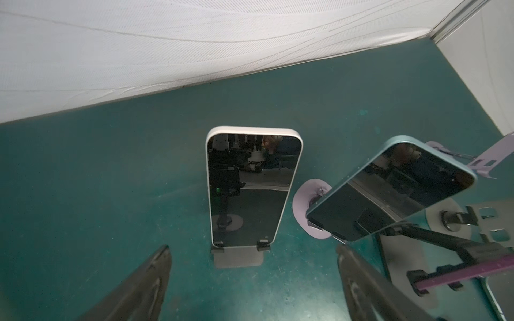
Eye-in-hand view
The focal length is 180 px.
If the gripper were to line up with the lilac round-based stand near (302,200), would it shift left or right? Return JSON. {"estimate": "right"}
If the gripper were to line up with the black stand near (239,258), would it shift left or right? Return JSON. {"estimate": "left"}
If the gripper were to line up with the teal-rimmed phone near (389,188), would it shift left or right? Return JSON. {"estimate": "right"}
